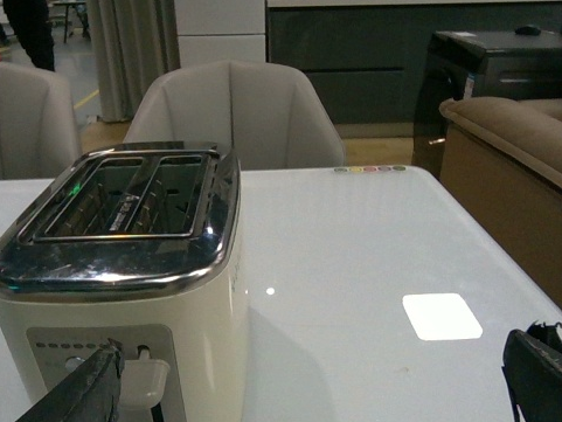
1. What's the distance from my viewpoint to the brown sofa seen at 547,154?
The brown sofa seen at 547,154 sits about 128.9 centimeters away.
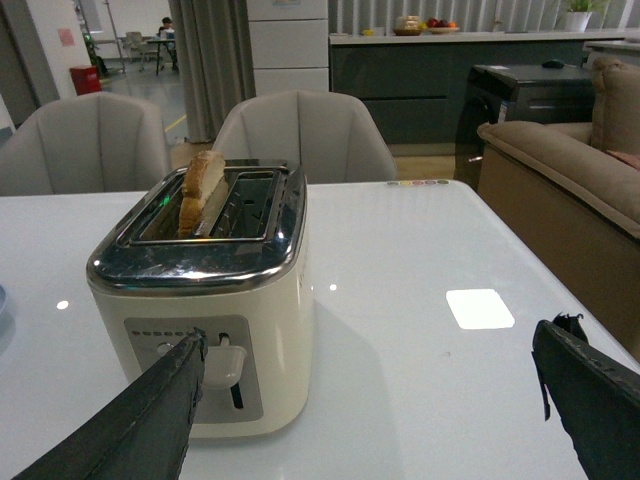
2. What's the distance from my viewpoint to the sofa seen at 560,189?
The sofa seen at 560,189 sits about 126.3 centimeters away.
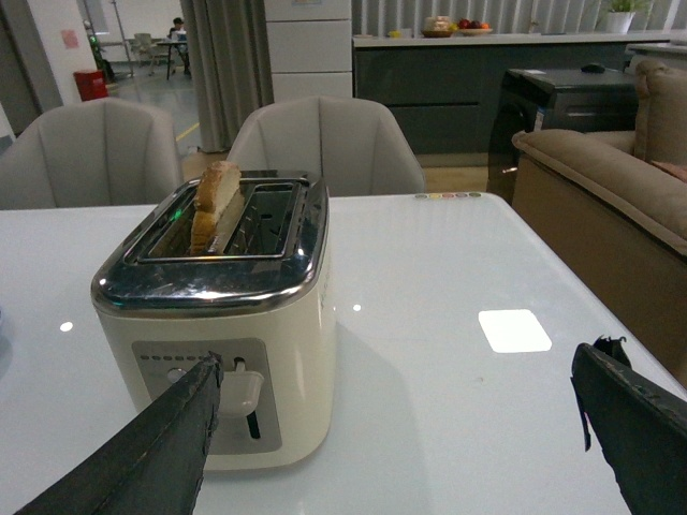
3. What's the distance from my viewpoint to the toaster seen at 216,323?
The toaster seen at 216,323 sits about 25.4 centimeters away.
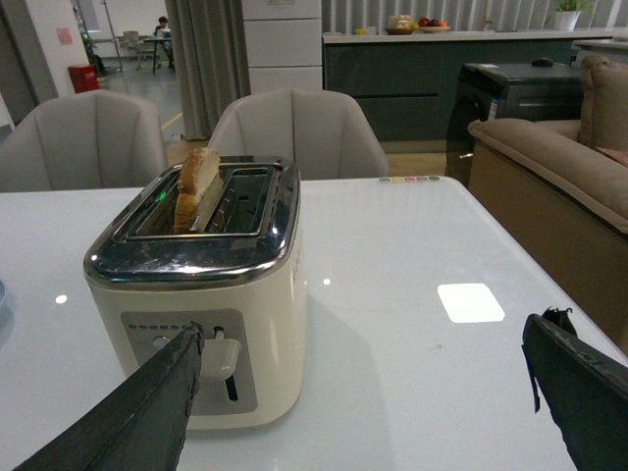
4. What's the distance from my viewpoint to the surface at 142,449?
The surface at 142,449 sits about 7.2 centimeters away.
